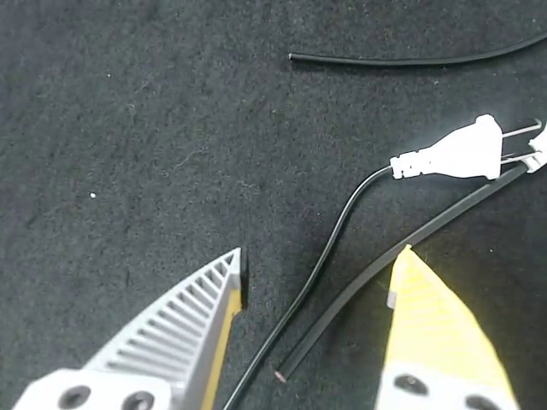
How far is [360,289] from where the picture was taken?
0.16 m

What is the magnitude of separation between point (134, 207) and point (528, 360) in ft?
0.56

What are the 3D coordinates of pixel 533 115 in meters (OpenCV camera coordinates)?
(0.112, -0.035, 0.162)

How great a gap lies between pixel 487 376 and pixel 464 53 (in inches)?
5.49

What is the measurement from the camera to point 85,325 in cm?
16.6

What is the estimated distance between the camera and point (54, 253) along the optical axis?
0.17 metres

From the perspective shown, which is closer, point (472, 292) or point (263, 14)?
point (472, 292)

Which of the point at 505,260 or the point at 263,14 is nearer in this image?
the point at 505,260

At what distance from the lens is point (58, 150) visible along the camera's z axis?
17.6 centimetres

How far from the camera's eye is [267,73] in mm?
173

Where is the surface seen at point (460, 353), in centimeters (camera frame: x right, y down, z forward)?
(4.2, 3.3, 8.4)

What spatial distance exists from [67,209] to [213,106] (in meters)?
0.08

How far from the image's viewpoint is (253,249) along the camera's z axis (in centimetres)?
16.4

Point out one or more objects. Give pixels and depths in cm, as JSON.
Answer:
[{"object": "two-prong plug", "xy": [452, 154], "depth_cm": 15.0}]

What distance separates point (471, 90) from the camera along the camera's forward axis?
0.17 m

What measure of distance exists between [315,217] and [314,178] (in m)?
0.02

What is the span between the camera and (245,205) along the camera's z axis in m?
0.17
